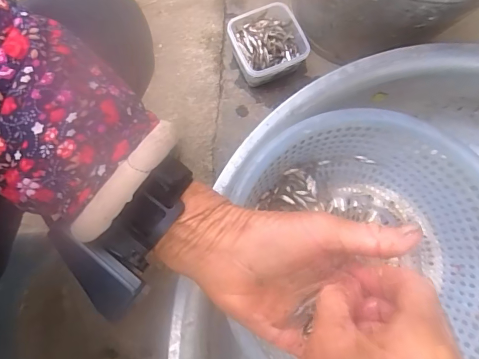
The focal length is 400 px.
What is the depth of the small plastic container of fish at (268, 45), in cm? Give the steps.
Edge pixels: (233, 58), (301, 28)
Actual span ≈ 11.7 cm
Apparent span = √((301 - 233)² + (58 - 28)²) = 74 px
Depth = focal length · actual span / apparent span = 400 · 11.7 / 74 = 63.2 cm
